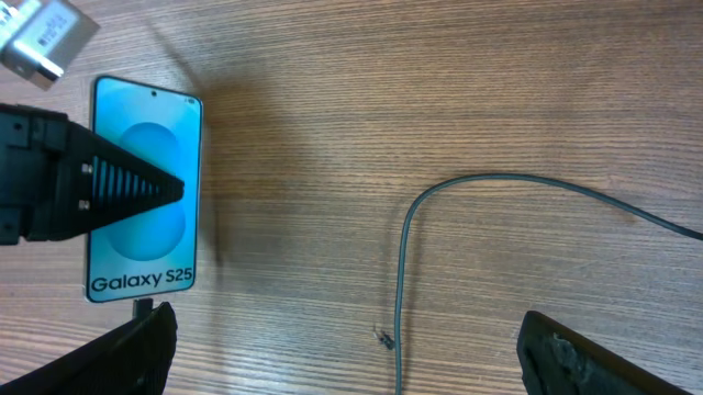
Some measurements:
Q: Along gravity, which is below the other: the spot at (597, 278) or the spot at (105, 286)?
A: The spot at (597, 278) is lower.
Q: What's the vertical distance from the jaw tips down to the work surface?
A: The drop is 16.3 cm.
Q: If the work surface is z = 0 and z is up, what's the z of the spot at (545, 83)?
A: It's 0.0 cm up.
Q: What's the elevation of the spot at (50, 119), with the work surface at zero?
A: It's 10.8 cm up.
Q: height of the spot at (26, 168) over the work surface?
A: It's 11.6 cm up.
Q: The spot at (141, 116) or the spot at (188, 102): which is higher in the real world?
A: It's the spot at (141, 116).
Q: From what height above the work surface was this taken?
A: It's 25.4 cm up.
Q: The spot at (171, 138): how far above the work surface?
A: Its height is 3.5 cm.
